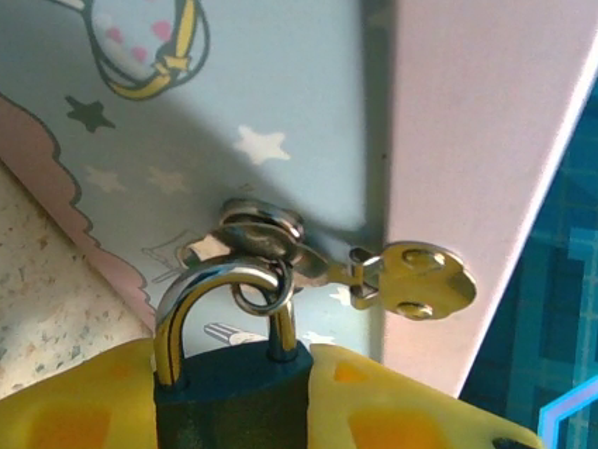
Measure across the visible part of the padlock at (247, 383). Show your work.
Real size ≈ 2.2 cm
Edges: (155, 385), (306, 382)
Size in the image = sqrt((306 - 155)^2 + (385 - 382)^2) = 151 px
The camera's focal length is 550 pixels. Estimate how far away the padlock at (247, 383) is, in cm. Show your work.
Distance = focal length * real size / size in the image = 550 * 2.2 / 151 = 8.0 cm
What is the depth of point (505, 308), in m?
0.591
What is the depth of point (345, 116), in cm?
5.3
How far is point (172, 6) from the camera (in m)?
0.050
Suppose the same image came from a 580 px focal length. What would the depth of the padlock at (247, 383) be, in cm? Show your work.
Distance = focal length * real size / size in the image = 580 * 2.2 / 151 = 8.5 cm
